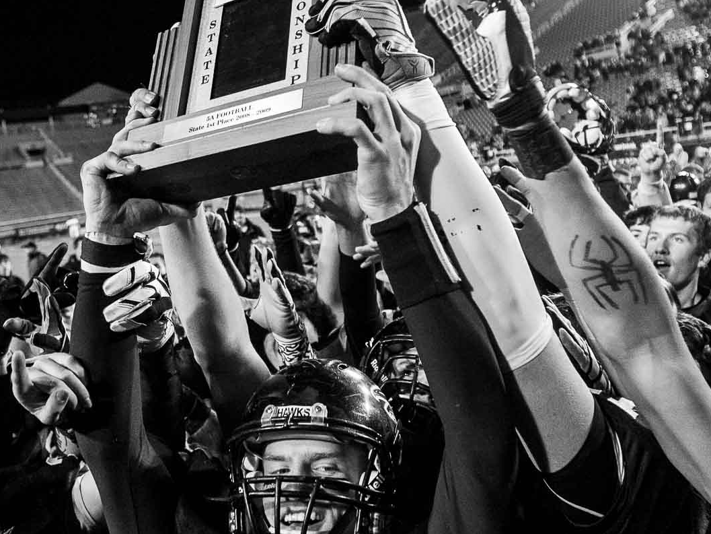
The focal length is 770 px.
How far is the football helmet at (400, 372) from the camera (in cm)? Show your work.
Edge pixels: (395, 317), (432, 426)
Real size ≈ 33.4 cm
Size in pixels = √((432 − 395)² + (426 − 317)²) = 115 px
Depth = focal length × real size ÷ size in pixels = 770 × 33.4 ÷ 115 = 223.6 cm
